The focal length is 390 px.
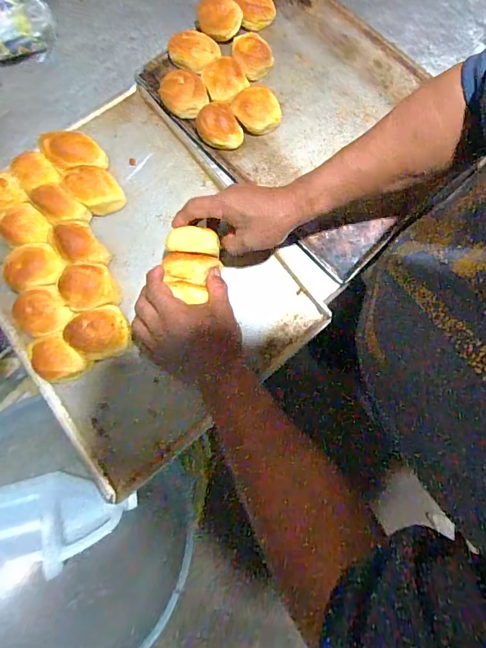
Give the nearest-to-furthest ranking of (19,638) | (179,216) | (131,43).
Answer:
(179,216) → (131,43) → (19,638)

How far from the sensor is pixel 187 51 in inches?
20.43

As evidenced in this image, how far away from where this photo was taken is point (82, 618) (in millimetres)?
839

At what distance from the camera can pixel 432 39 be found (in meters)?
0.511

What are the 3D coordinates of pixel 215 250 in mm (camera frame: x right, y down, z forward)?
(-29, -97, 475)

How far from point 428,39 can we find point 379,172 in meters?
0.371

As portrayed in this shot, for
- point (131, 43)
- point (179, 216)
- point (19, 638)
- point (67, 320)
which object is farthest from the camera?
point (19, 638)

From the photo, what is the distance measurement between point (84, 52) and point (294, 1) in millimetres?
347

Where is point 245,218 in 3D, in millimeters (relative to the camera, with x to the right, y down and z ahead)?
(6, -123, 422)

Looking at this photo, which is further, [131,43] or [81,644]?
[81,644]

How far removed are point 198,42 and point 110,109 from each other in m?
0.167

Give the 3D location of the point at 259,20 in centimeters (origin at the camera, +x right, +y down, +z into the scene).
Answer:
(2.5, -47.9, 52.0)

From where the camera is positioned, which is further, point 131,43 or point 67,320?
point 131,43

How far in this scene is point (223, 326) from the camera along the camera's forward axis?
1.544 feet

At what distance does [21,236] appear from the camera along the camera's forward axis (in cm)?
51.3

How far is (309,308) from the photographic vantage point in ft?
1.669

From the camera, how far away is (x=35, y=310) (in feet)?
1.647

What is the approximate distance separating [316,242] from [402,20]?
1.364 feet

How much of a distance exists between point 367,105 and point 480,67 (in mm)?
252

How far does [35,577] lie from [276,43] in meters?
0.955

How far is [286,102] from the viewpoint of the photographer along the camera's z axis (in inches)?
20.66

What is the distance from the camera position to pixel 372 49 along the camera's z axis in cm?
52.3

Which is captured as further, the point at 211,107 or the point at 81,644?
the point at 81,644
